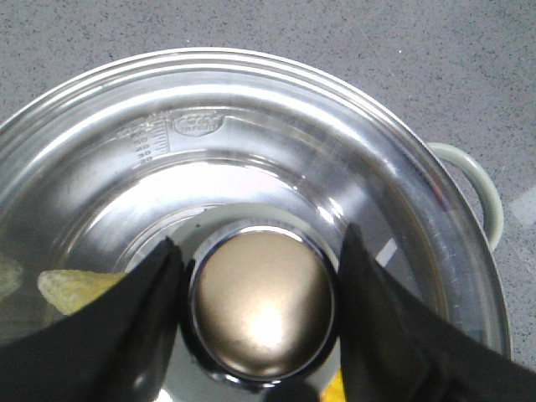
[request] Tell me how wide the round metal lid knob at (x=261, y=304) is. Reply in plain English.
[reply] I'd estimate 3.7 centimeters.
